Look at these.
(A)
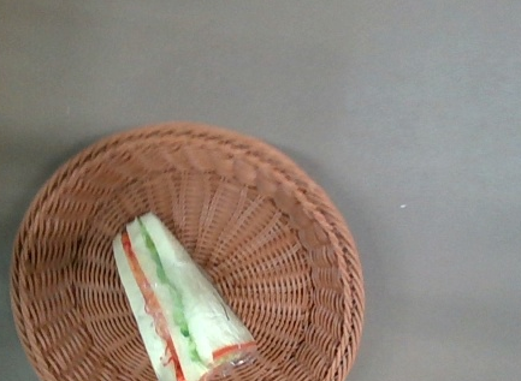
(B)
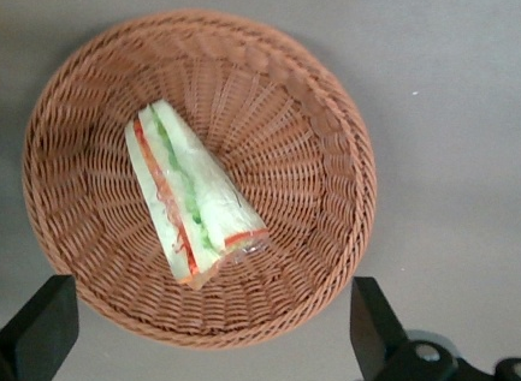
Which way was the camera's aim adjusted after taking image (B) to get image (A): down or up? up
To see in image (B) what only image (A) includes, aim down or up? up
